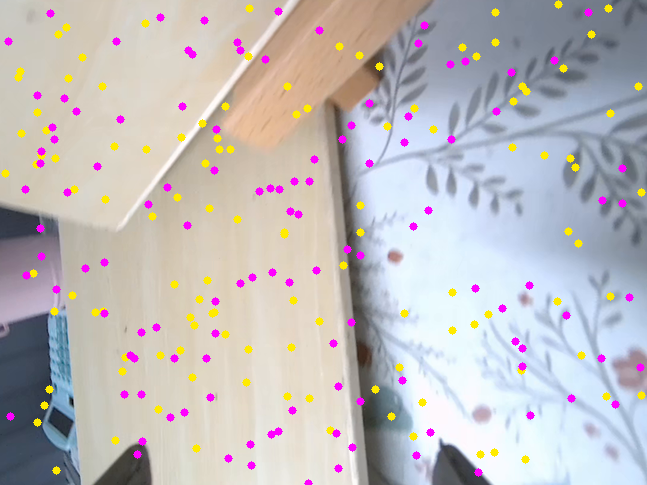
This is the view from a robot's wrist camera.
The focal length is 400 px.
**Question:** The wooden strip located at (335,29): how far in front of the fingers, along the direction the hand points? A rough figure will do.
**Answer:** Around 5 centimeters forward.

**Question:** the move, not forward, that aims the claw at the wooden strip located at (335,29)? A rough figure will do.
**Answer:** 1 centimeter to the right and 9 centimeters up, then it's aligned.

